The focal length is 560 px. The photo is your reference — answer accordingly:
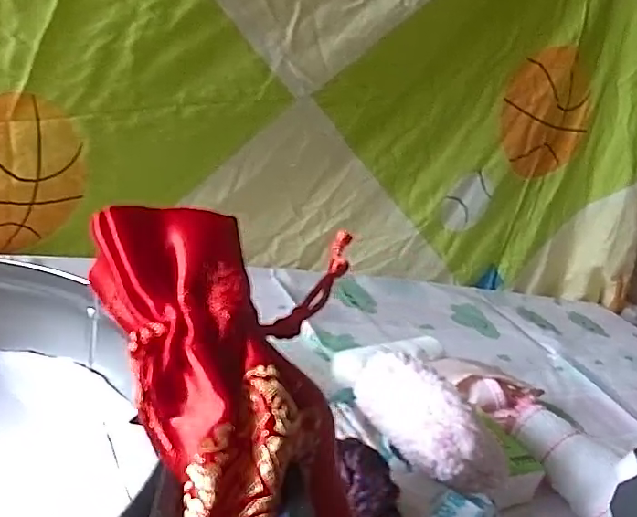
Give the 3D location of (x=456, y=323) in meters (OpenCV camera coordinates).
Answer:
(0.131, 0.059, 0.515)

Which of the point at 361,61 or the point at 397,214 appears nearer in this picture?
the point at 361,61

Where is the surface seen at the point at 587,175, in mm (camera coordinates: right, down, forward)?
(338, -112, 640)

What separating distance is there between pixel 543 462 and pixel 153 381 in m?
0.240

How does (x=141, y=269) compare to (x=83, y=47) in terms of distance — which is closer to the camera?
(x=141, y=269)

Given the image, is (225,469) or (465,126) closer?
(225,469)

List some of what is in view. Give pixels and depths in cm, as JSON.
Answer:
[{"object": "red satin drawstring pouch", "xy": [221, 410], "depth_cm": 9.9}]

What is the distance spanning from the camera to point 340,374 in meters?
0.352

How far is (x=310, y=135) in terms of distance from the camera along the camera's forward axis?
510 mm

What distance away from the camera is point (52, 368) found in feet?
0.930

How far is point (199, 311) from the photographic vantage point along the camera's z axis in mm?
113

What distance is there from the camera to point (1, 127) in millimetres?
386

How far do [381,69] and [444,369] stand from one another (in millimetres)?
296

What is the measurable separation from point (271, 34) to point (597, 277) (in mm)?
508

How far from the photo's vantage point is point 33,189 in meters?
0.422

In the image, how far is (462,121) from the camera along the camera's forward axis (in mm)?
568

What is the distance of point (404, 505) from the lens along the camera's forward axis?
208 mm

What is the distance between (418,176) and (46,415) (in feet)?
1.431
